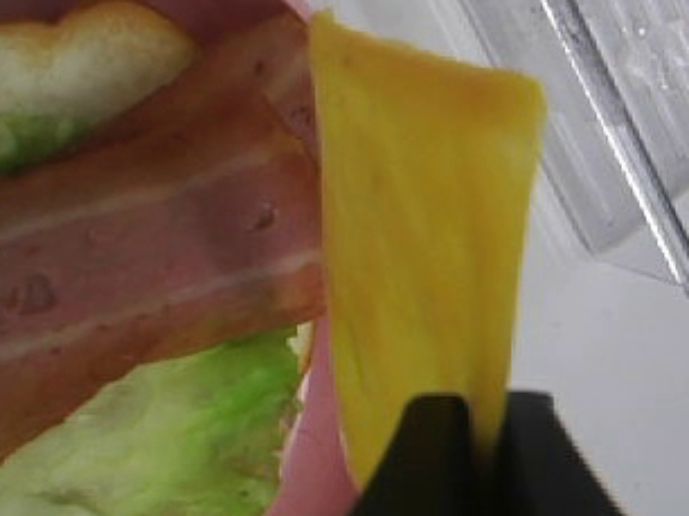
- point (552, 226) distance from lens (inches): 12.0
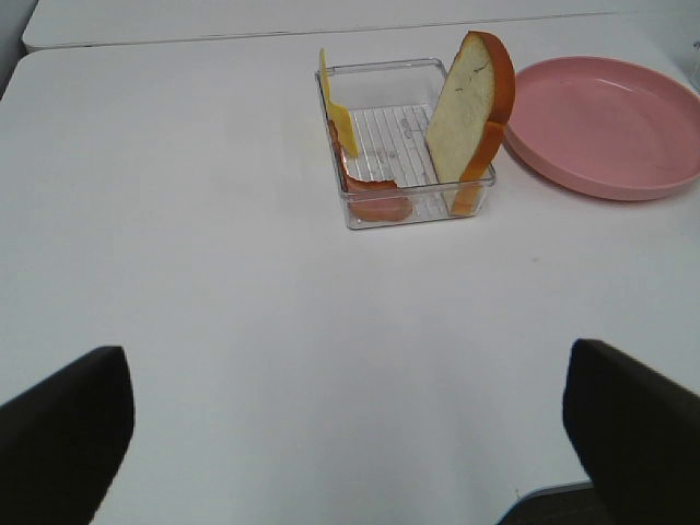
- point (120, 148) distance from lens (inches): 21.5
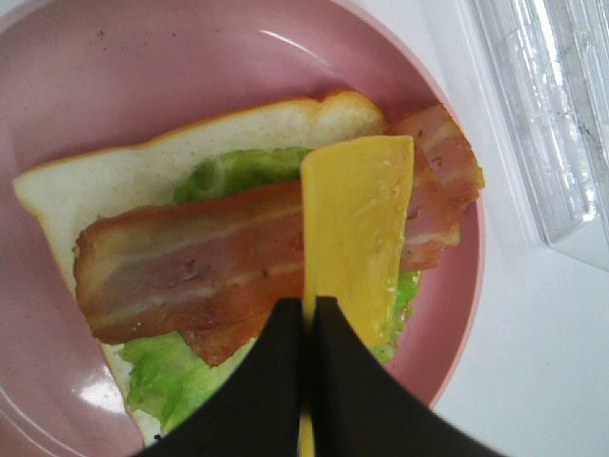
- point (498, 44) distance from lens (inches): 8.9
